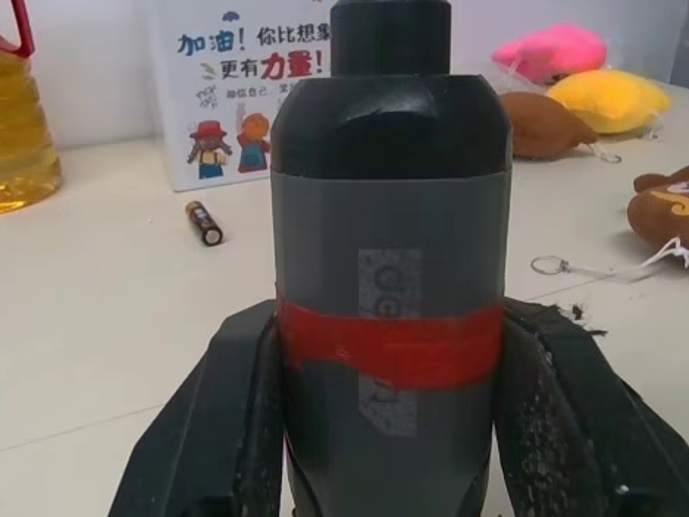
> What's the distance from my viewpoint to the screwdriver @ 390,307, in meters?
about 0.074 m
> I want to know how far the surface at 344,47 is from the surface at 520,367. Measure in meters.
about 0.049 m
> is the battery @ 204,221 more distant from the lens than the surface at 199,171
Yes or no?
no
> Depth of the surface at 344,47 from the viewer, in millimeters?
about 78 mm
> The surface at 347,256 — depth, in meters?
about 0.074 m
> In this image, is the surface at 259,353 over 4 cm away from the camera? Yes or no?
yes
